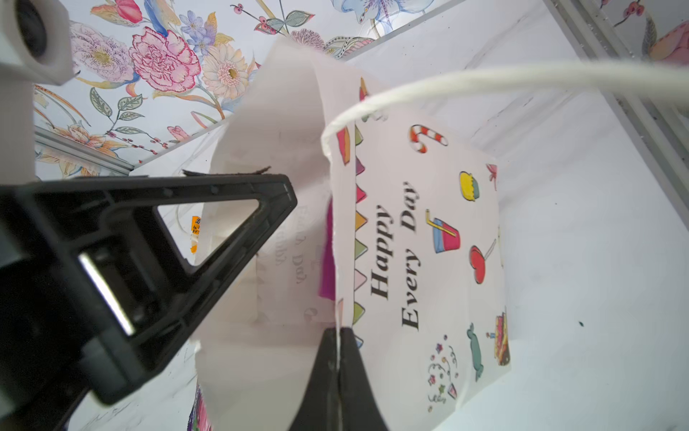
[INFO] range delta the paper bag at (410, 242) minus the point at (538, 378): -10.7 cm.
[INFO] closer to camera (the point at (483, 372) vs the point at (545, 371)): The point at (483, 372).
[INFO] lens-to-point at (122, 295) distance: 7.7 cm.
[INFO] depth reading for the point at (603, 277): 25.5 cm.
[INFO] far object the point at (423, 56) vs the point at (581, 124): The point at (423, 56).
